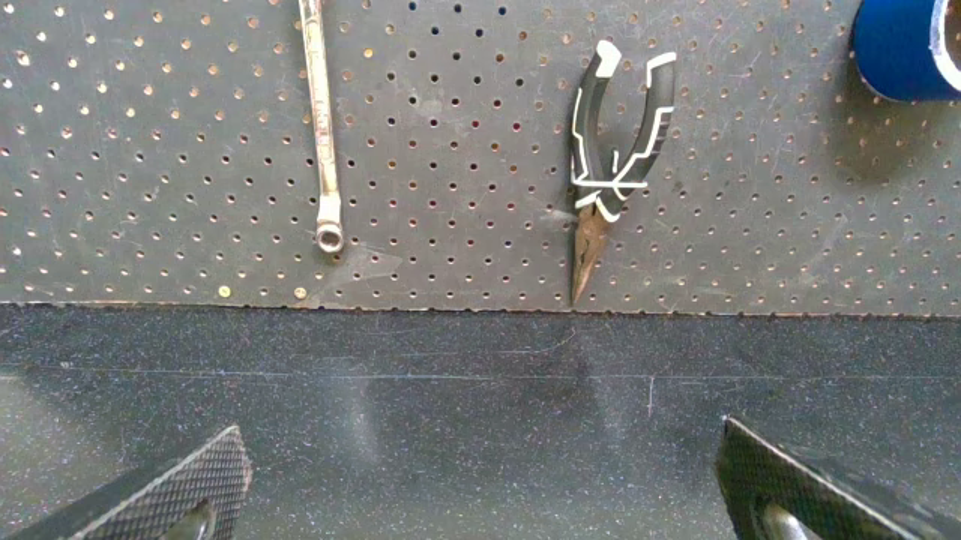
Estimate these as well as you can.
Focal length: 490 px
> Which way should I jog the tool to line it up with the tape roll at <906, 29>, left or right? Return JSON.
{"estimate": "right"}
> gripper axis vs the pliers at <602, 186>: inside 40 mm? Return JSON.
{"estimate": false}
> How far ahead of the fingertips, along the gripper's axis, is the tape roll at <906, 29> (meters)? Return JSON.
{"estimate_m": 0.245}
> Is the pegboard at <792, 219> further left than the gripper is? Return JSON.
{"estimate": false}
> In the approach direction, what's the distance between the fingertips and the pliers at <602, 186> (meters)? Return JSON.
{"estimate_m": 0.210}
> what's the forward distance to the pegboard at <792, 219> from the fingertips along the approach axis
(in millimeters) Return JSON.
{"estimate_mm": 263}
